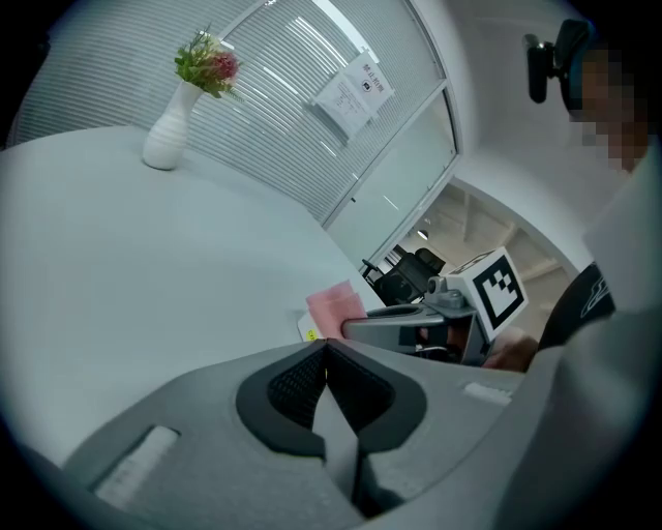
(1) The spot at (451,197): less than 2 metres from camera? Reply YES or NO.
Solution: NO.
(2) How far is the spot at (408,151) from me, looking through this camera?
Solution: Seen from the camera, the spot at (408,151) lies at a depth of 1.22 metres.
(3) From the viewpoint of this shot, is the spot at (391,245) under 0.9 metres away? Reply YES or NO.
Solution: NO.
(4) Which one is deeper in the image, the spot at (213,289) or the spot at (304,403)?
Solution: Between the spot at (304,403) and the spot at (213,289), the greater distance from the camera belongs to the spot at (213,289).
(5) 3.4 metres: is the spot at (455,159) farther than that from the camera? Reply YES or NO.
Solution: NO.
(6) Please verify whether the lens is less than 3 metres from the spot at (359,223). Reply YES or NO.
Solution: YES.
